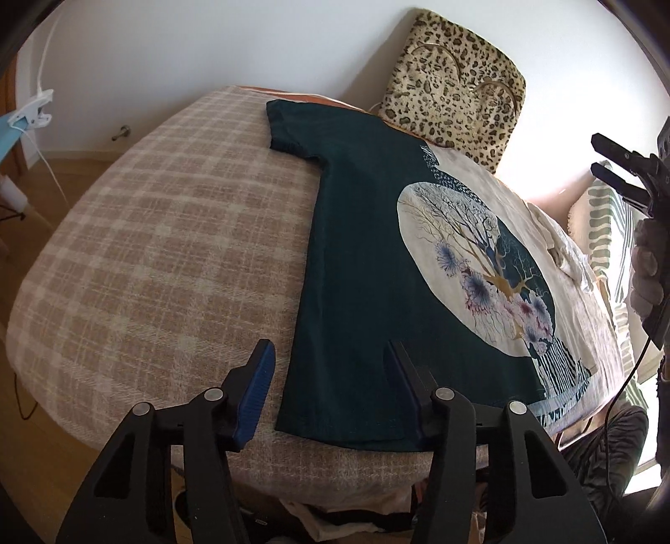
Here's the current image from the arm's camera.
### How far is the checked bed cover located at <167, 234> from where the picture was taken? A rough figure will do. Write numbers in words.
seventeen centimetres

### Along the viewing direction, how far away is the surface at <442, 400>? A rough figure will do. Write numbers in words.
seven centimetres

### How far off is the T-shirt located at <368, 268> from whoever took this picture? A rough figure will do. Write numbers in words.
twenty centimetres

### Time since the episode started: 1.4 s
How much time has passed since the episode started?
1.4 seconds

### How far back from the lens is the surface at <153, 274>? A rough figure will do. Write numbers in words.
fifteen centimetres

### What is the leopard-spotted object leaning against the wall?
A cushion or bag

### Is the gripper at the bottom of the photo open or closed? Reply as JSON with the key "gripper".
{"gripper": "open"}

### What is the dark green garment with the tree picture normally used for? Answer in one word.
Wearing

